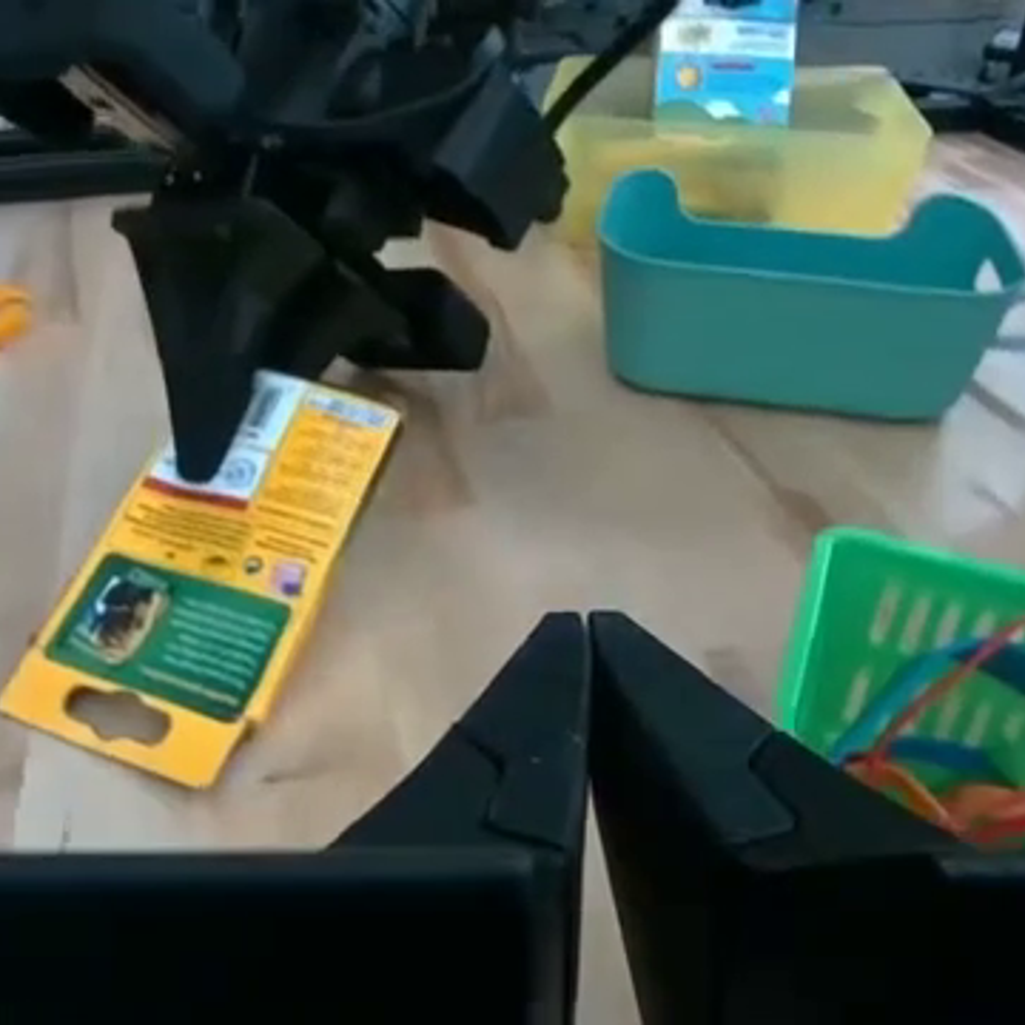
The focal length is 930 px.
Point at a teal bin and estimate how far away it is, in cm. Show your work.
Location: (764, 314)
Endpoints: (602, 279), (1002, 315)
Apparent span = √((1002 - 602)² + (315 - 279)²) = 402 px
Physical span ≈ 13.9 cm
Distance from the camera = focal length × physical span / apparent span = 930 × 13.9 / 402 = 32.2 cm
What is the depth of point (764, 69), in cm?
49.6
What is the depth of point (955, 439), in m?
0.35
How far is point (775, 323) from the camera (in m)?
0.33
